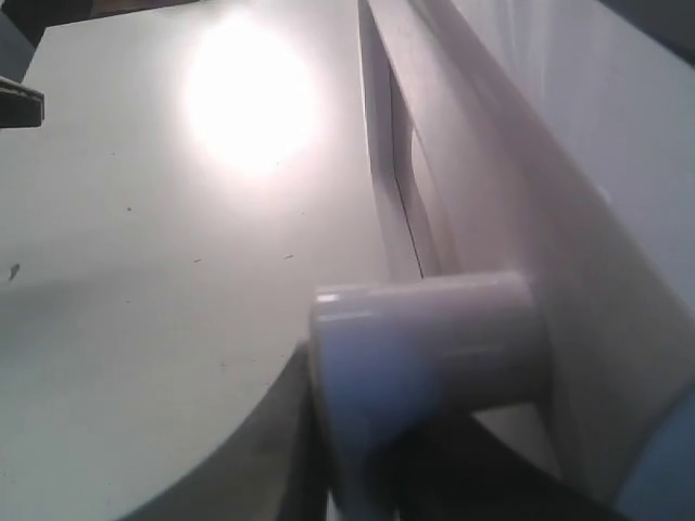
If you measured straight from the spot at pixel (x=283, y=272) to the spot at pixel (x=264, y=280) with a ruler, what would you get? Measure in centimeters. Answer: About 1.7 cm.
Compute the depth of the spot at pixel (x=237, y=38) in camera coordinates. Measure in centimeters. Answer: Its depth is about 83.1 cm.
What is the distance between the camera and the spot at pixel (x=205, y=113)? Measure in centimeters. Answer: That's 64.1 cm.
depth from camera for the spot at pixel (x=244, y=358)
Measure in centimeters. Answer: It's roughly 36.4 cm from the lens.
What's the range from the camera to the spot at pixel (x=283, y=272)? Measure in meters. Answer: The depth is 0.428 m.
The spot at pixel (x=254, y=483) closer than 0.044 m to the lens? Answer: no
